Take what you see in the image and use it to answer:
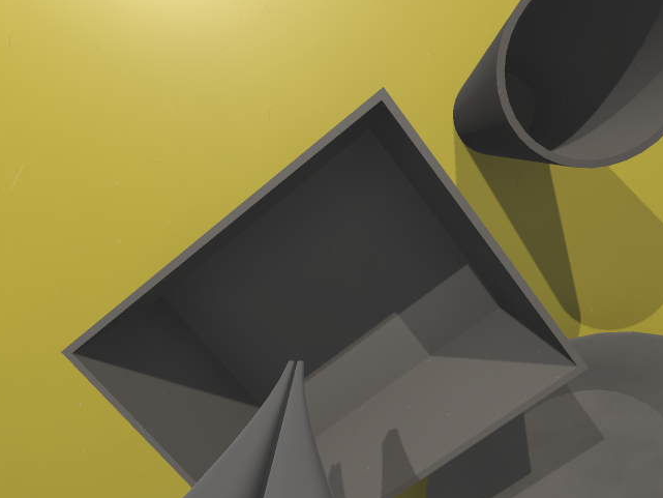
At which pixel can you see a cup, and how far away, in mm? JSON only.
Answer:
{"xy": [584, 68], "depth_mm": 177}

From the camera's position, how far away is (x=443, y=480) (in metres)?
0.254

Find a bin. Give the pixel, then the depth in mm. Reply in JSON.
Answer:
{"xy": [340, 311], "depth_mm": 252}

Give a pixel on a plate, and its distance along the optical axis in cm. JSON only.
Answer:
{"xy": [598, 444], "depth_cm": 26.1}

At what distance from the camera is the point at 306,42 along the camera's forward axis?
0.225m

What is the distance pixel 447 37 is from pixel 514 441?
27.4 centimetres

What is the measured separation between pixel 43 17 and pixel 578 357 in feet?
1.137

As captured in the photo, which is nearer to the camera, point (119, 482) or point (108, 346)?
point (108, 346)

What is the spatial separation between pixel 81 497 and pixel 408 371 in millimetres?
264

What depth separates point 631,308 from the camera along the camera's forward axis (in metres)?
0.246

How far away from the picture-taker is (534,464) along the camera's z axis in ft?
0.871

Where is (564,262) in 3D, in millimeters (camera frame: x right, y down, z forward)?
(154, 9, 242)

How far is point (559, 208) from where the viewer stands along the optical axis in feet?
0.774

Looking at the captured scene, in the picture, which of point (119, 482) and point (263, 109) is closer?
point (263, 109)

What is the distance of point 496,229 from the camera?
24.0 cm

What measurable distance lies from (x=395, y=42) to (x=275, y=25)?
0.073 m

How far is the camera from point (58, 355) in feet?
0.887

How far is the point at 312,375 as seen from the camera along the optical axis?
10.29 inches

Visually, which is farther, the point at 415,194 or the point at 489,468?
the point at 489,468

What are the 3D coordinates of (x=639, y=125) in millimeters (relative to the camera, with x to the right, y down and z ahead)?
(123, -49, 144)
